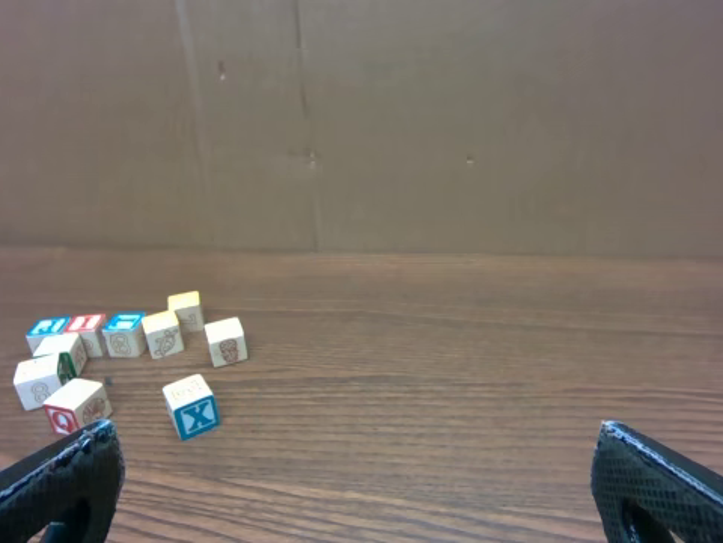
Length of the straight line joining the spot at (574,64) and the spot at (533,61)? Measure in millimeters. Answer: About 42 millimetres.
Out of the spot at (464,273) and the spot at (65,423), which is closer in? Answer: The spot at (65,423).
If I'm looking through this camera, how far away is the spot at (416,131)? Measure in millimeters. Answer: About 576 millimetres.
Tell me the distance from the camera to the spot at (179,388). Measure in millimeters. Answer: About 361 millimetres.
